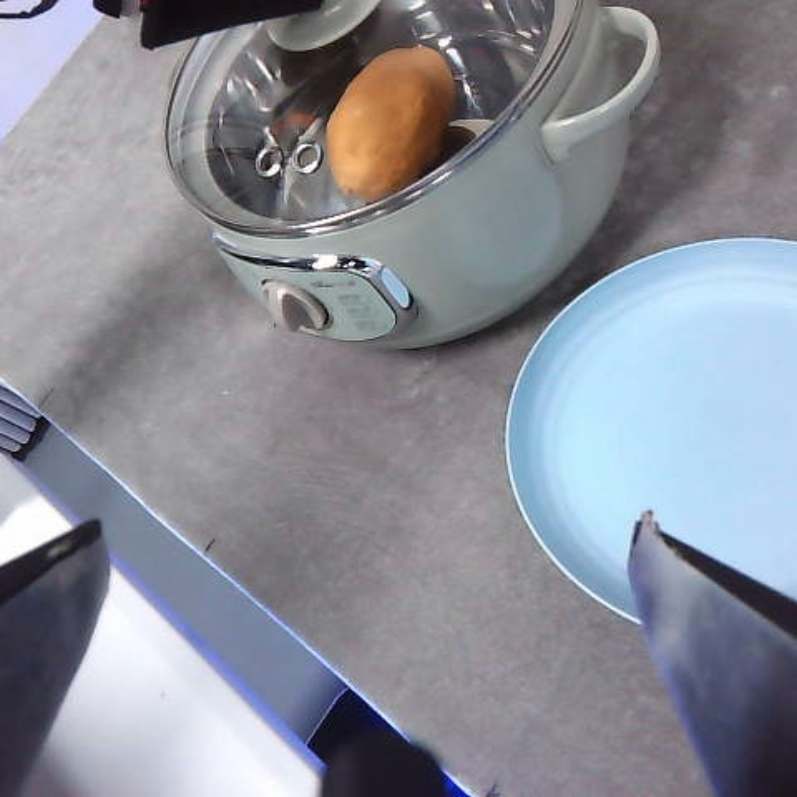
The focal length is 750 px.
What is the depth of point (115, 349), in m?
0.58
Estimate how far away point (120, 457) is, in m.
0.54
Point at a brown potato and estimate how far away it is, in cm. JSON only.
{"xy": [392, 122], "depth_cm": 41.3}
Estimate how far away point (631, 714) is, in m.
0.34
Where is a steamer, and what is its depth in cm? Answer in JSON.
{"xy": [459, 233], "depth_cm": 35.6}
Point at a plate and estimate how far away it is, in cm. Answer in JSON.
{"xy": [724, 417], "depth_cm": 36.6}
